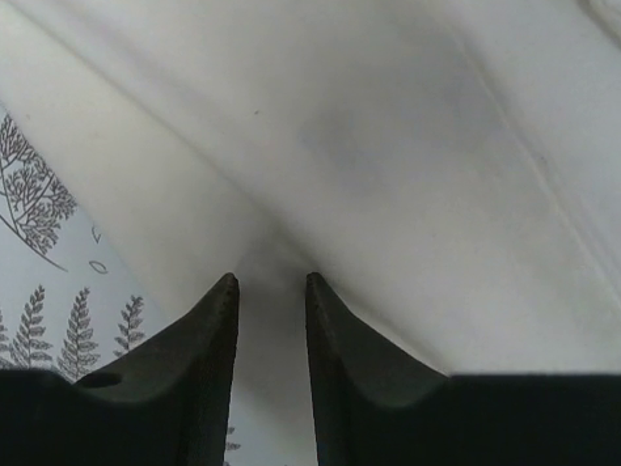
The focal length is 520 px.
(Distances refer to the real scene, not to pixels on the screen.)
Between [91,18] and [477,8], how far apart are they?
0.360 feet

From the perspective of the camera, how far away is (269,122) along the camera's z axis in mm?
145

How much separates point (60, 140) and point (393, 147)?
0.10 metres

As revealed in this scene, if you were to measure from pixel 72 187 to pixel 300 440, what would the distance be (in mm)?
109

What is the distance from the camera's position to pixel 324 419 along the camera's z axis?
9.1 cm

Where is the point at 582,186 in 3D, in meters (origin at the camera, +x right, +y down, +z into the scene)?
(0.069, -0.012, 0.135)

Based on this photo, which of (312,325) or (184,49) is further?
(184,49)

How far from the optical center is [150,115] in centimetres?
15.1

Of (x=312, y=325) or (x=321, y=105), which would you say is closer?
(x=312, y=325)

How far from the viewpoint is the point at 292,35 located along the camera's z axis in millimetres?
140

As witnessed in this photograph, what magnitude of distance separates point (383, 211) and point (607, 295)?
0.203 ft

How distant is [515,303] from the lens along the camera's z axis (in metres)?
0.14

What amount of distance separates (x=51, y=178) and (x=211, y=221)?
0.189ft

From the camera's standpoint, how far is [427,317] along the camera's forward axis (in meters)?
0.15

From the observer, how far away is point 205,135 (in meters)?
0.15

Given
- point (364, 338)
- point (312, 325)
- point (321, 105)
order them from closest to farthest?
point (364, 338) < point (312, 325) < point (321, 105)

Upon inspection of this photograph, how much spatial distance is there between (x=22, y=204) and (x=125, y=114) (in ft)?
0.17

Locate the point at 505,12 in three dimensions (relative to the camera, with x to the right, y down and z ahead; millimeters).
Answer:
(48, -55, 129)

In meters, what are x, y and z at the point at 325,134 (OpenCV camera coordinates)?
(0.004, -0.028, 0.143)

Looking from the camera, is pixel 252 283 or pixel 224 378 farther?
pixel 252 283

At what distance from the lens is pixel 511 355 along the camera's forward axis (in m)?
0.15

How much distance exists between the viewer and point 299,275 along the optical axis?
0.501 ft

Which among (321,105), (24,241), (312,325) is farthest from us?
(24,241)
